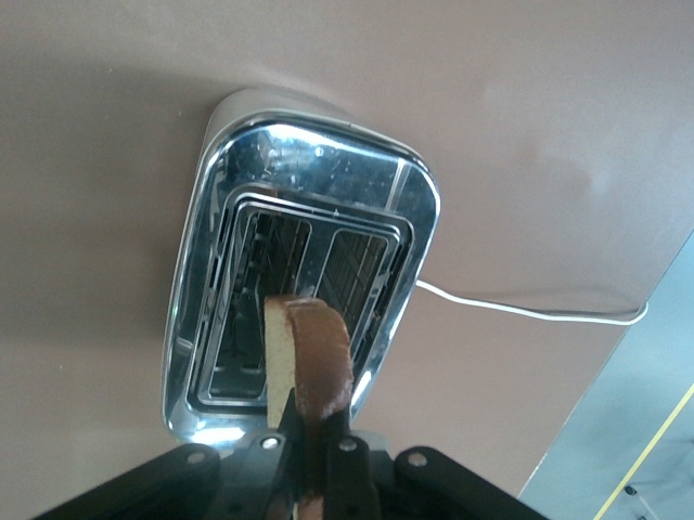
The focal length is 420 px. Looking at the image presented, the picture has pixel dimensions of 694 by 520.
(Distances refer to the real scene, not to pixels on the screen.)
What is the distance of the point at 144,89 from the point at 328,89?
0.522ft

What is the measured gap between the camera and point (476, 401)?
653 millimetres

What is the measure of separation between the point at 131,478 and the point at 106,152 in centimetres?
34.2

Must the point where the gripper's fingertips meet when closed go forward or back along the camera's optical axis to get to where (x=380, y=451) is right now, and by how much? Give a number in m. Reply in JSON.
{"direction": "back", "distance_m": 0.040}

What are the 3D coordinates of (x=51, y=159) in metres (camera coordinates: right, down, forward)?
(-0.256, -0.088, 0.357)

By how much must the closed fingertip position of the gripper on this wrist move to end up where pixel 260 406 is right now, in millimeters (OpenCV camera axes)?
(-54, 46, 140)

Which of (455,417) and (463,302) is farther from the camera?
(455,417)

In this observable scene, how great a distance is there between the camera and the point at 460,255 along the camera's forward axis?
52.0 centimetres

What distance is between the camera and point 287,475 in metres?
0.114

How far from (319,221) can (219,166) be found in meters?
0.064

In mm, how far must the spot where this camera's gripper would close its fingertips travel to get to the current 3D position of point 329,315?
45

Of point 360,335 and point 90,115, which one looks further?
point 90,115

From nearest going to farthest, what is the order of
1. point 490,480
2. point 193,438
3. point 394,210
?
point 394,210, point 193,438, point 490,480

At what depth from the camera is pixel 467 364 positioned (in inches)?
24.00

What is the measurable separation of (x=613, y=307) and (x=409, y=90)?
1.570 ft

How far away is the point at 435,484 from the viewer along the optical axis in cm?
10.0

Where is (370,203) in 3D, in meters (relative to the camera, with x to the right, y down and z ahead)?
(0.012, -0.035, 0.254)

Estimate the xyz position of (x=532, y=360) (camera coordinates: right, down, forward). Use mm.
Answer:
(283, 152, 645)

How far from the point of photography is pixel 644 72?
0.475 m

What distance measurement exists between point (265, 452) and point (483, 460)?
2.393ft

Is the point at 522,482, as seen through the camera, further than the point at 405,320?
Yes

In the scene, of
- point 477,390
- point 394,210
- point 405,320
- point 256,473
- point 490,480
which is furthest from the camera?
point 490,480

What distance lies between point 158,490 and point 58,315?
404 mm

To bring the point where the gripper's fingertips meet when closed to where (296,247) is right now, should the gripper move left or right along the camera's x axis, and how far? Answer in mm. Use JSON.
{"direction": "left", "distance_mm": 23}

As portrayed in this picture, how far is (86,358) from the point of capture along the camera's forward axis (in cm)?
44.5

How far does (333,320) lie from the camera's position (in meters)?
0.144

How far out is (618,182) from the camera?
0.536 metres
